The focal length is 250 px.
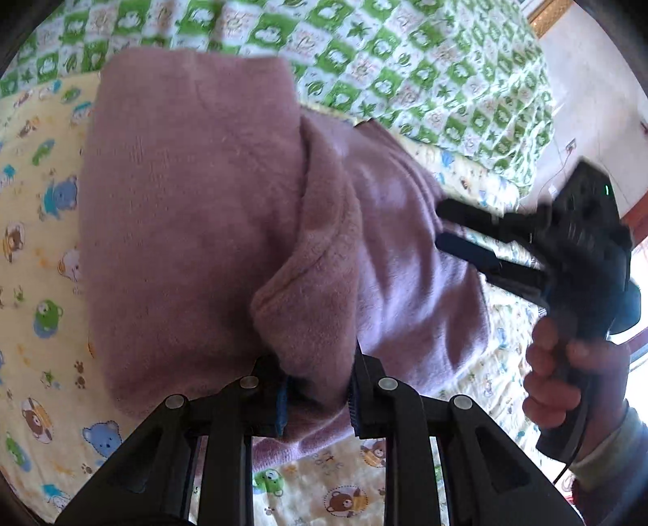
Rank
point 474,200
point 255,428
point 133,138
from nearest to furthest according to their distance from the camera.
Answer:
1. point 255,428
2. point 133,138
3. point 474,200

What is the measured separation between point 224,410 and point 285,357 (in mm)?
28

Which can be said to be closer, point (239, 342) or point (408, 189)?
point (239, 342)

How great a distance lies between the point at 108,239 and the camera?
0.087 m

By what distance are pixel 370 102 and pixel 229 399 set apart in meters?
0.392

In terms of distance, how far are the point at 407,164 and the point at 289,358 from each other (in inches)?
8.82

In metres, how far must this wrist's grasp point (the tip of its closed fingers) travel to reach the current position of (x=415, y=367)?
0.098

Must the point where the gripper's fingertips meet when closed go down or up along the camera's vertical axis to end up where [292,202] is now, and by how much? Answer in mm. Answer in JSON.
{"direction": "up", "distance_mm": 68}

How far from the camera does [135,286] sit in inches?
3.59

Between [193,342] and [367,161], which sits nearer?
[193,342]

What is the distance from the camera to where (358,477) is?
131 mm

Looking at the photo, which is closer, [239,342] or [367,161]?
[239,342]

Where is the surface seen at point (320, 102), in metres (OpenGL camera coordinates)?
(0.001, 0.238, -0.293)

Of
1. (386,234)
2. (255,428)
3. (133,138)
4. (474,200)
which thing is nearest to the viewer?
(255,428)

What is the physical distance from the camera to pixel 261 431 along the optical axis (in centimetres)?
6.1

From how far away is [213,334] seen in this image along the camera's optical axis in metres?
0.102

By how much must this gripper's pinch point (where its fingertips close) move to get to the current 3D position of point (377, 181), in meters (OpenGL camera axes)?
(0.051, 0.114, -0.074)

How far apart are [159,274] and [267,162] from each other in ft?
0.246

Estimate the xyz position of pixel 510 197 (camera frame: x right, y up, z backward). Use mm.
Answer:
(509, 200, -504)

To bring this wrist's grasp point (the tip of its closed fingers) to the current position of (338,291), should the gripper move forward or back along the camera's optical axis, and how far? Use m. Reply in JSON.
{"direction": "back", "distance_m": 0.046}

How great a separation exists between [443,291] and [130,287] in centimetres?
22.8

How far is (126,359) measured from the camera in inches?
3.28

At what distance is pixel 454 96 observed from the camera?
0.302 metres

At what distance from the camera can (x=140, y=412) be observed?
78 millimetres

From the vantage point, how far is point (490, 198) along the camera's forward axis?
1.508 feet

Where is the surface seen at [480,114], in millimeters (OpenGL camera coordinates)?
(312, 306, -337)

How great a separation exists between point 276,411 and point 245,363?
4.5 centimetres
